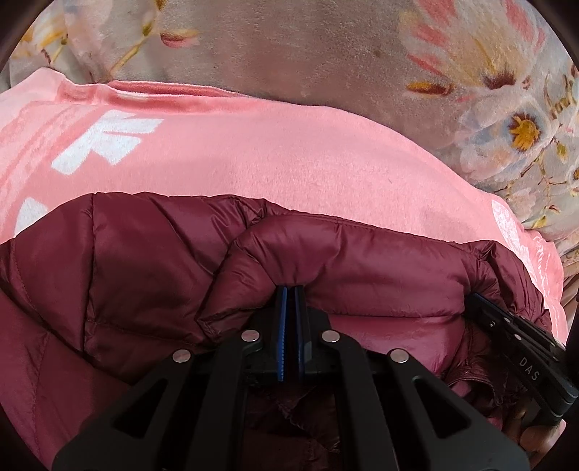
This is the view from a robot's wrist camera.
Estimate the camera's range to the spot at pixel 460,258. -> Roughly 5.0 in from the viewpoint.
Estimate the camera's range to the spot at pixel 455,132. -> Roughly 8.0 in from the viewpoint.
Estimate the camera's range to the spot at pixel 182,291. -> Roughly 3.5 in from the viewpoint.
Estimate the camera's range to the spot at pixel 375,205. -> Roughly 5.9 in from the viewpoint.
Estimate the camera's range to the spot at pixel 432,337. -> Roughly 4.2 in from the viewpoint.
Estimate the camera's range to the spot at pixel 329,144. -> Roughly 6.8 in from the viewpoint.
